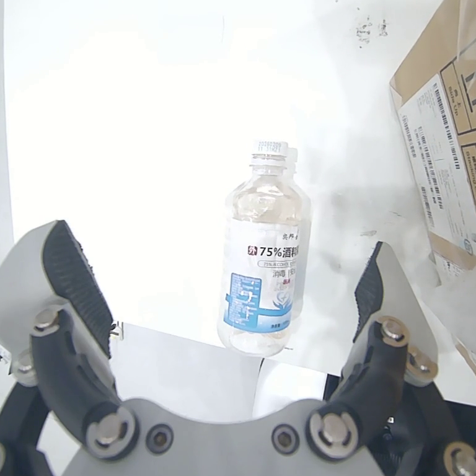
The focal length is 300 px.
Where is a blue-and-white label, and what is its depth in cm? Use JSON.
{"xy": [260, 251], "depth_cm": 22.9}
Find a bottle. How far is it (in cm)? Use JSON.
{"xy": [263, 210], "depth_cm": 23.0}
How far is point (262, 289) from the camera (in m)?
0.233
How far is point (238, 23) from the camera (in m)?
0.263
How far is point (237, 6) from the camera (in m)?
0.261
